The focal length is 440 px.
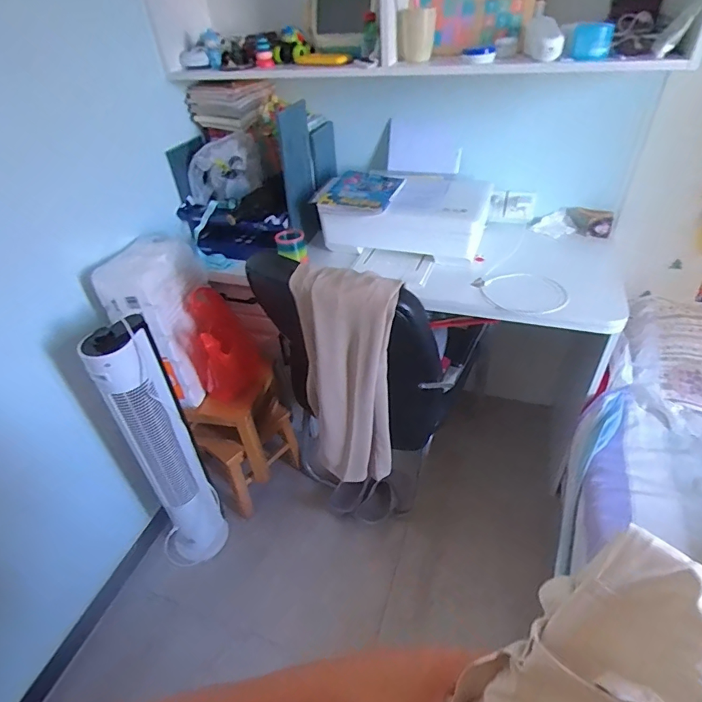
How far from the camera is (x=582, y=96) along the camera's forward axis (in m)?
1.202

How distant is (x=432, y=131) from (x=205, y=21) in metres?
0.738

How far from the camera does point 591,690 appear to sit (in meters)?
0.206

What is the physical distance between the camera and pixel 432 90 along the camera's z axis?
4.245ft

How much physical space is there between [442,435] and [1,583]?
1.372 metres

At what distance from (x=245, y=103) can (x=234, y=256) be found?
44.8 centimetres

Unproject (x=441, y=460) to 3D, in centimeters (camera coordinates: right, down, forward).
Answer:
(31.6, 37.9, 154.5)

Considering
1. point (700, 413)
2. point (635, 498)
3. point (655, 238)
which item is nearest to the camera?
point (635, 498)

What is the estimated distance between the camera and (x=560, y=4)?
1.040m

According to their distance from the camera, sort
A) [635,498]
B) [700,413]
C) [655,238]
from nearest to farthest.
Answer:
[635,498], [700,413], [655,238]

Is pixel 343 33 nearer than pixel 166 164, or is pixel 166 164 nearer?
pixel 343 33

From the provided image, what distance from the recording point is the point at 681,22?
88.0cm

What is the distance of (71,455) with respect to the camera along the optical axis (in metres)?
1.340

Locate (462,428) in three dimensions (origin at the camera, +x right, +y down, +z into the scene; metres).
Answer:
(0.396, 0.278, 1.585)

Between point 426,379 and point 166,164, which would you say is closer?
point 426,379

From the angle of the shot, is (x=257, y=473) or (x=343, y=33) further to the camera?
(x=257, y=473)

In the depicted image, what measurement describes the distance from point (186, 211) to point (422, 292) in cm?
83.2

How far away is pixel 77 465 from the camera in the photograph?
1.349 metres

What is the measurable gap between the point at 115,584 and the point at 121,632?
0.147m

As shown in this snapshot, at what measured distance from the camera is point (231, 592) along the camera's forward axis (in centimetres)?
138.3

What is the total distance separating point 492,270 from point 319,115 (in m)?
0.724

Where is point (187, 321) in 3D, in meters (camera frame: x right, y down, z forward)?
(-0.449, -0.081, 1.221)

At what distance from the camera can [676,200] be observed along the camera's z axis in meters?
1.249
